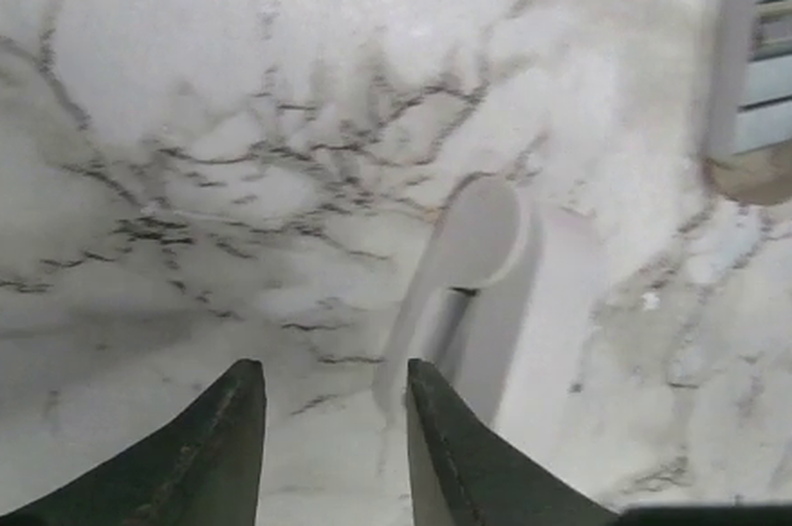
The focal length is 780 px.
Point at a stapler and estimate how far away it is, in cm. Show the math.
Pixel: (495, 314)
Opposite edges: (412, 285), (583, 341)
Apparent size = sqrt((583 - 412)^2 + (341 - 285)^2) = 180 px
Physical size: about 4.2 cm
Distance = focal length * physical size / apparent size = 780 * 4.2 / 180 = 18.2 cm
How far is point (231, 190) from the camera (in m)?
0.156
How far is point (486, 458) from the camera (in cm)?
9.5
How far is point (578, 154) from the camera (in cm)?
20.4
